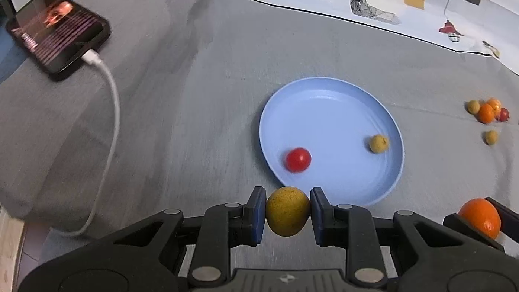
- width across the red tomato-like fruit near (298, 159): 3.0 cm.
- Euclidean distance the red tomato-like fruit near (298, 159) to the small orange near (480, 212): 20.7 cm.
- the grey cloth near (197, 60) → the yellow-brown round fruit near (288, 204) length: 33.4 cm.
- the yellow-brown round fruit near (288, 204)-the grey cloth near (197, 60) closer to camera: The yellow-brown round fruit.
